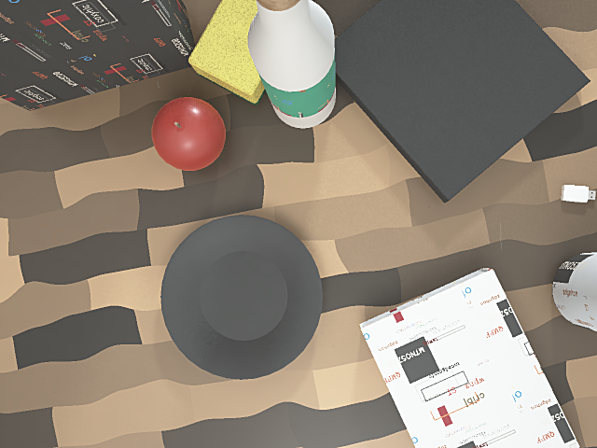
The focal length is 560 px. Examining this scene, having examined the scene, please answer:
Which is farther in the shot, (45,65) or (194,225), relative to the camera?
(194,225)

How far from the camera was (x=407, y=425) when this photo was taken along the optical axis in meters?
0.464

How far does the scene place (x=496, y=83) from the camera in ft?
1.600

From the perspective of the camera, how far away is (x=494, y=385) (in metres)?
0.461

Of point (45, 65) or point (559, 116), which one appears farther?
point (559, 116)

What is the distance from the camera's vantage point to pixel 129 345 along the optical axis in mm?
519

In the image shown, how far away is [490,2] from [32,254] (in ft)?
1.574

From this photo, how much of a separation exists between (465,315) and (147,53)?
1.147ft

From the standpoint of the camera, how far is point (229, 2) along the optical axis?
49.5 cm

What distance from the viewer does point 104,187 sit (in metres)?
0.530

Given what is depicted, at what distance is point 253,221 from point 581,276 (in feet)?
0.897

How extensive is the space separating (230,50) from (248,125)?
0.069 m

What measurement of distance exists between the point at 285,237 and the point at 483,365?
0.199 metres

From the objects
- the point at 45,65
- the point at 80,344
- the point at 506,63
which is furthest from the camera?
the point at 80,344

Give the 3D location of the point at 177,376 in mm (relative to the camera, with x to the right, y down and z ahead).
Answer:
(-111, 140, 514)

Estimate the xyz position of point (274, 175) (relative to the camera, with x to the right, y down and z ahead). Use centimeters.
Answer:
(-2.2, -4.5, 51.9)

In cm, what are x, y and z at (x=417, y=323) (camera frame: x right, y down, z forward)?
(10.0, 8.3, 46.9)

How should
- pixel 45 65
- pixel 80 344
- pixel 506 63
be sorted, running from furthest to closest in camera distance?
pixel 80 344, pixel 506 63, pixel 45 65

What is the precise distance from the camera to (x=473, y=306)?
466 mm

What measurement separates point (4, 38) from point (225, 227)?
224mm

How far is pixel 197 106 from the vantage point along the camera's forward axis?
47.4 centimetres

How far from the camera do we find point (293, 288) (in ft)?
1.653

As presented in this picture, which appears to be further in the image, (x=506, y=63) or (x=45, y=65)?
(x=506, y=63)
